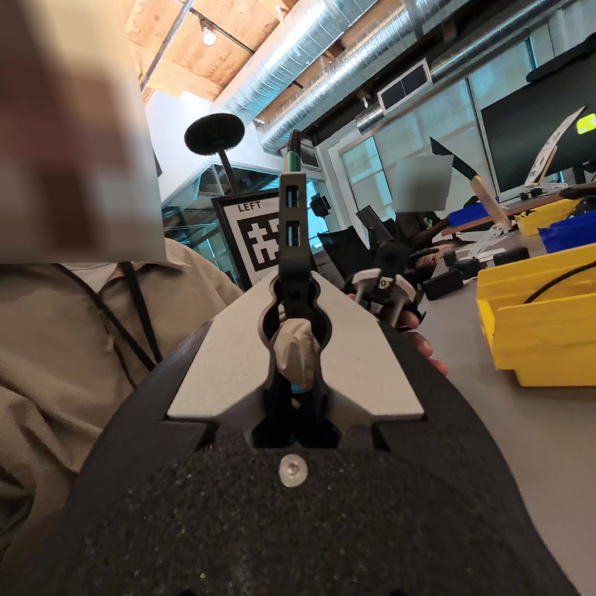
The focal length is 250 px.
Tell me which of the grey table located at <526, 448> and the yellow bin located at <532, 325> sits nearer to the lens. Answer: The grey table.
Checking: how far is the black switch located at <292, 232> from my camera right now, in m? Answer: 0.115 m.
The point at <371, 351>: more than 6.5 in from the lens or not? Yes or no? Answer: No.
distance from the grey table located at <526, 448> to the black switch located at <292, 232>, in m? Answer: 0.281 m.
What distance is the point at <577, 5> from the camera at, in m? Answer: 2.928 m.
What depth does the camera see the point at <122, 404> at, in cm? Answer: 6.6 cm.
